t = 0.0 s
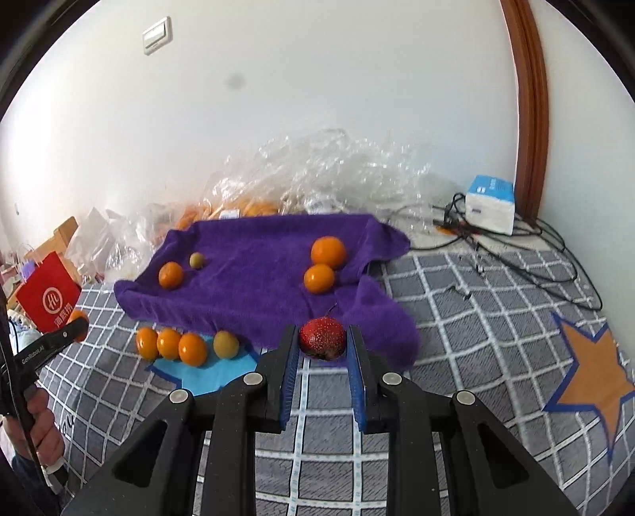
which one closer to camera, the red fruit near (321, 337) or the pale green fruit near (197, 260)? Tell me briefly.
the red fruit
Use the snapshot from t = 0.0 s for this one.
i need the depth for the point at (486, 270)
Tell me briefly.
Somewhere near 26.0 cm.
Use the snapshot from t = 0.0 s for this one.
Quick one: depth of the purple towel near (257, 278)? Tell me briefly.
The camera is 30.5 cm from the purple towel near (257, 278).
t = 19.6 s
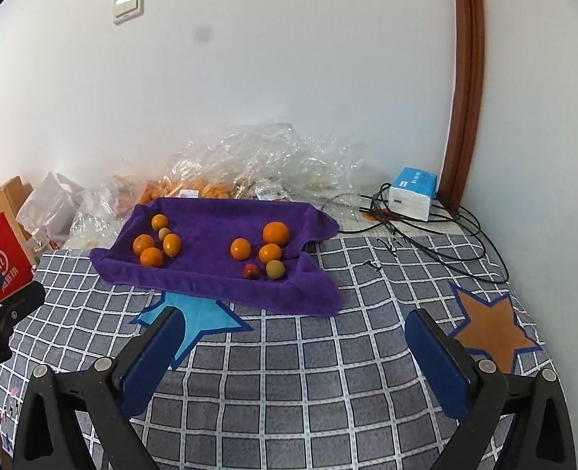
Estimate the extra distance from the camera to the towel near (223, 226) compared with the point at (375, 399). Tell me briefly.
The gap is 25.7 cm.
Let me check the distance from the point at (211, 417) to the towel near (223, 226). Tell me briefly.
33.4 cm or so.
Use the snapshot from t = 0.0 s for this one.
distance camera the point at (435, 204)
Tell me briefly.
Its depth is about 41.6 cm.
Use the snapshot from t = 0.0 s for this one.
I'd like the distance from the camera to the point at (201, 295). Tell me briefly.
Somewhere near 29.2 cm.
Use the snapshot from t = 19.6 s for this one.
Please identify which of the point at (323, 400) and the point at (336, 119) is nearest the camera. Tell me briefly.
The point at (323, 400) is nearer.
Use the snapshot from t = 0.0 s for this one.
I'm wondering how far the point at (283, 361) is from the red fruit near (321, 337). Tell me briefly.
Looks like 2.7 cm.
